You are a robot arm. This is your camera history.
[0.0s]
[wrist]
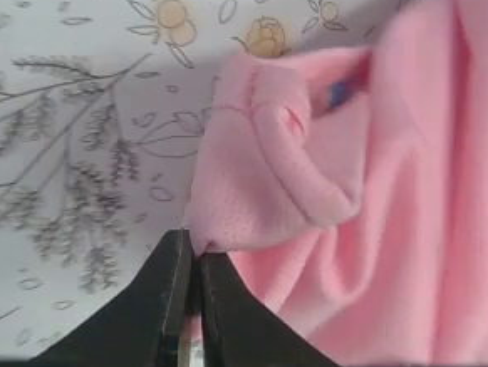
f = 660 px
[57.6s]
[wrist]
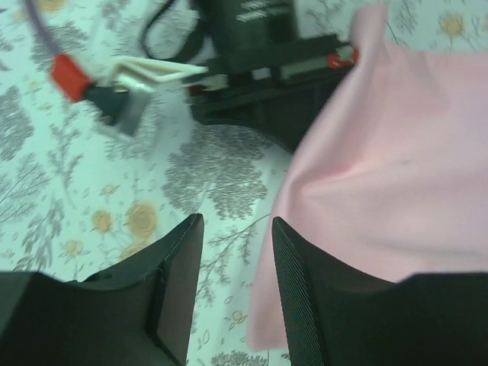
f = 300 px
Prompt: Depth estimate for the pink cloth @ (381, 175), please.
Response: 216 mm

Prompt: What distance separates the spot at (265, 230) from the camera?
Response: 245 mm

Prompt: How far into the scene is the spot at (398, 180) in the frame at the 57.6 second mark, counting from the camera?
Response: 214 mm

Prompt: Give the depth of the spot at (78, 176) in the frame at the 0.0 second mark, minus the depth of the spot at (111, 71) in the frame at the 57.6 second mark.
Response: 68 mm

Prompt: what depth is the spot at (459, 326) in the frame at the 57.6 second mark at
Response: 30 mm

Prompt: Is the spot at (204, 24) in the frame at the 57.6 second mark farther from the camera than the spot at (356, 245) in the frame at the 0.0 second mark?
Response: no

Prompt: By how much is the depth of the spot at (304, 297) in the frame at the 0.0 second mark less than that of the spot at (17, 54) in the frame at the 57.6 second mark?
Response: 97 mm

